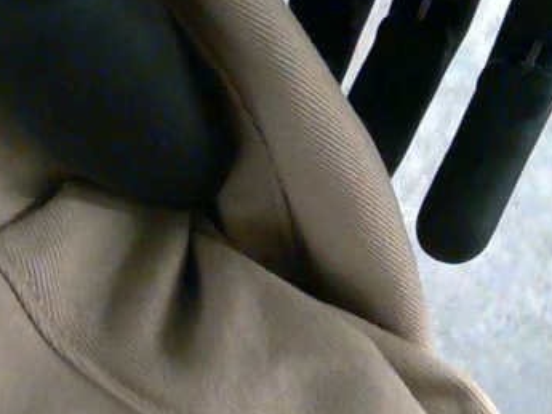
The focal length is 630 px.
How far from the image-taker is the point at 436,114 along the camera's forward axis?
0.59m

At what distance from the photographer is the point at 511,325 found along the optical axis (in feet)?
2.03

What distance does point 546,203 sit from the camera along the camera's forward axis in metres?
0.61

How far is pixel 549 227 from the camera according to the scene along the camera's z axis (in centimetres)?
61.3

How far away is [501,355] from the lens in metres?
0.62
